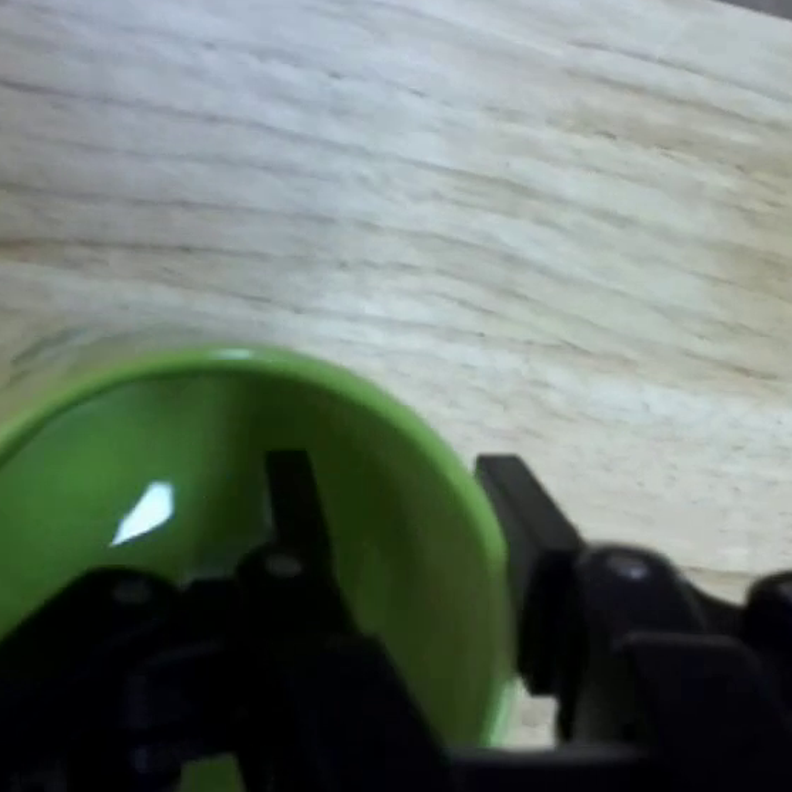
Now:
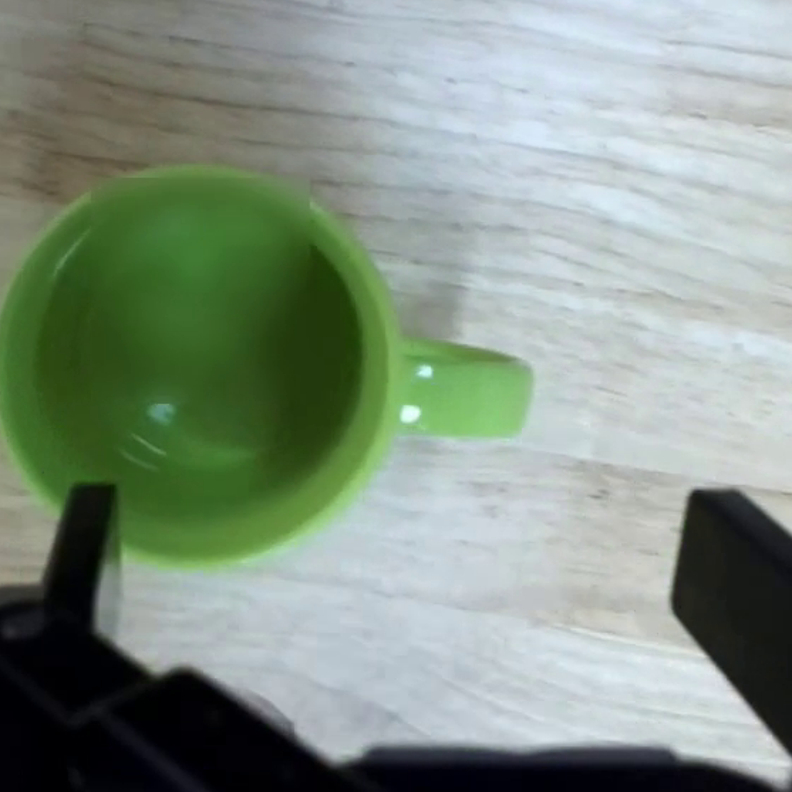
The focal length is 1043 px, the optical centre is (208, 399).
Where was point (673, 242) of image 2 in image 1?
[581, 283]
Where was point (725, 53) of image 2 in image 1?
[634, 62]
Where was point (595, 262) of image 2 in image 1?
[499, 307]
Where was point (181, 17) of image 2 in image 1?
out of view
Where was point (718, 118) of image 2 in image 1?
[627, 138]
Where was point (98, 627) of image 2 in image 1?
on the gripper
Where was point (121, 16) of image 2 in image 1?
out of view
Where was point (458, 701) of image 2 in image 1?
out of view
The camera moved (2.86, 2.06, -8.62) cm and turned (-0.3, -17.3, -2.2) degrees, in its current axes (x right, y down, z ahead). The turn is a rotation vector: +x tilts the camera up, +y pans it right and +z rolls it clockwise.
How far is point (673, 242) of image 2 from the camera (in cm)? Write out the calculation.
Match in image 1: (581, 283)
Lens distortion: small
With the camera's turn undone = (581, 283) rotated by (0.3, 17.3, 2.2) degrees = (999, 280)
Disparity in x = 999 - 673 = 326 px
Pixels from centre = 999 - 208 = 791 px
Depth = (focal length · move right - pixels from centre · move ahead) / disparity = (1043 · 2.86 - 791 · (-8.62)) / 326 = (2982.98 - (-6818.42)) / 326 = 9801.4 / 326 = 30.1 cm
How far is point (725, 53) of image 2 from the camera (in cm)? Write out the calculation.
Match in image 1: (634, 62)
Lens distortion: small
With the camera's turn undone = (634, 62) rotated by (0.3, 17.3, 2.2) degrees = (1087, 14)
Disparity in x = 1087 - 725 = 362 px
Pixels from centre = 1087 - 208 = 879 px
Depth = (focal length · move right - pixels from centre · move ahead) / disparity = (1043 · 2.86 - 879 · (-8.62)) / 362 = (2982.98 - (-7576.98)) / 362 = 10559.96 / 362 = 29.2 cm
